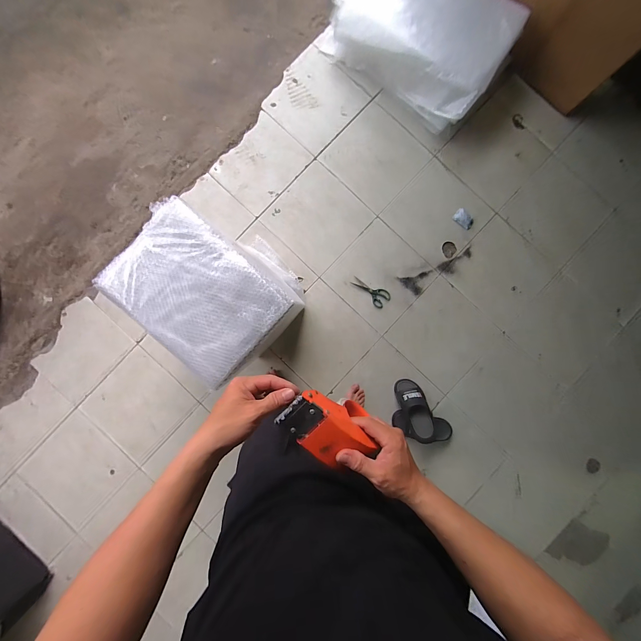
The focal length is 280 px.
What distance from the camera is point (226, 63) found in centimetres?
142.5

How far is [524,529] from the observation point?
4.195 ft

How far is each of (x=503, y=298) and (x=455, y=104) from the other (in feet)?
2.812

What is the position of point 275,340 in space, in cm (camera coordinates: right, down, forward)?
(-20.3, 9.1, 126.9)

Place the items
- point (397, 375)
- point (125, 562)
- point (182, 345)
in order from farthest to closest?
1. point (397, 375)
2. point (182, 345)
3. point (125, 562)

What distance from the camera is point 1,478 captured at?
129.3cm

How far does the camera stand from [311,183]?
1339 mm

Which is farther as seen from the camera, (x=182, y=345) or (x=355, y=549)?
(x=182, y=345)

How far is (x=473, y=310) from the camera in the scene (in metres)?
1.302

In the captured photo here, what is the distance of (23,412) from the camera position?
1.296 m

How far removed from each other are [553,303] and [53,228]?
2.451 meters

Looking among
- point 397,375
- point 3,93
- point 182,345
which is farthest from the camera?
point 3,93

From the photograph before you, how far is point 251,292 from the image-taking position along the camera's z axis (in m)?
0.726

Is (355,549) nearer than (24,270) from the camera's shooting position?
Yes

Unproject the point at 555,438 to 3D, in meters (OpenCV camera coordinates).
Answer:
(1.070, 0.536, 1.288)

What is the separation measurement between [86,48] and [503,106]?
6.946 feet

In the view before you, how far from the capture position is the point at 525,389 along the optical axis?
4.337ft

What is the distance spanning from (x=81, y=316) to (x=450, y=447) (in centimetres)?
180.4

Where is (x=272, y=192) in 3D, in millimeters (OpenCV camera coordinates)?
(-225, -602, 1335)

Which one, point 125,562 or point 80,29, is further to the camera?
point 80,29

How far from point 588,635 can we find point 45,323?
1967 millimetres

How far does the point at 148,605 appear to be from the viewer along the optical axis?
290 millimetres

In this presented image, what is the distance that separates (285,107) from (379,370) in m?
1.320
